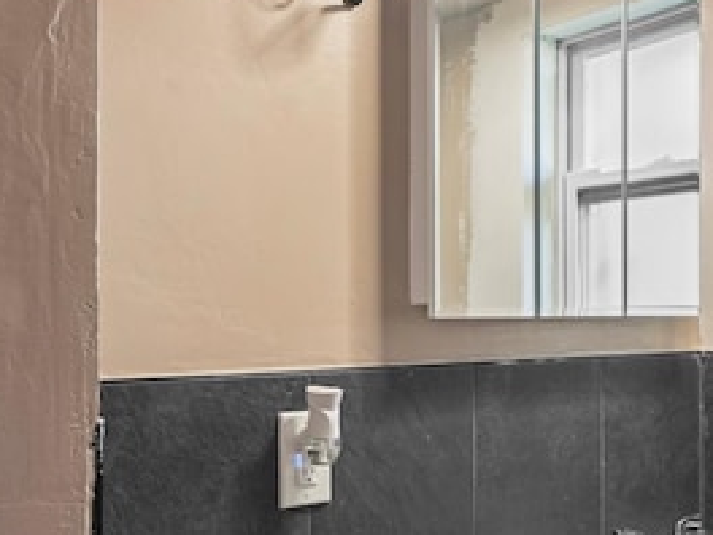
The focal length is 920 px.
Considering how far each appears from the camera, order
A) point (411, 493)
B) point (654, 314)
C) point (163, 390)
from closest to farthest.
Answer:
point (163, 390) < point (411, 493) < point (654, 314)

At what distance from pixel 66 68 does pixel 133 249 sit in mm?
792

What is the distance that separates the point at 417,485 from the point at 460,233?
42cm

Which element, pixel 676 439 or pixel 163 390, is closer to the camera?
pixel 163 390

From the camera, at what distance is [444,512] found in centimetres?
153

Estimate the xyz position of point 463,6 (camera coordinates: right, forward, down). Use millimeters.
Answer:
(173, 1564, -427)

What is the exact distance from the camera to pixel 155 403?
1242 millimetres

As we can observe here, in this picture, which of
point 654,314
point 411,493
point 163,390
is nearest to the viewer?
point 163,390

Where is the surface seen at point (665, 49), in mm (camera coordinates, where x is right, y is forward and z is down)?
(626, 1948, -439)

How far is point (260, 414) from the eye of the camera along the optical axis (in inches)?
52.7

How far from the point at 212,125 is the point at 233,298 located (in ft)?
0.82

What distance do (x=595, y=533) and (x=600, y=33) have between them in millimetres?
951

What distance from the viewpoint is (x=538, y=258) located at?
5.50 feet

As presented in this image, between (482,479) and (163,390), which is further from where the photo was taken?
(482,479)

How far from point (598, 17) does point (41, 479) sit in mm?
1590

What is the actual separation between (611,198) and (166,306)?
0.96 metres

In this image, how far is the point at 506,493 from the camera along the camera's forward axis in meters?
1.62

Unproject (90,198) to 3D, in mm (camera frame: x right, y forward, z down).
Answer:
(-142, 488, -36)

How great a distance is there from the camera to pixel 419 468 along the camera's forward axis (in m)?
1.50

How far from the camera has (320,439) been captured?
4.40ft

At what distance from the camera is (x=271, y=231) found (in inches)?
54.8

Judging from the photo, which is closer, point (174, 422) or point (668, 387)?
point (174, 422)

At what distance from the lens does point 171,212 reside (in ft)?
4.24
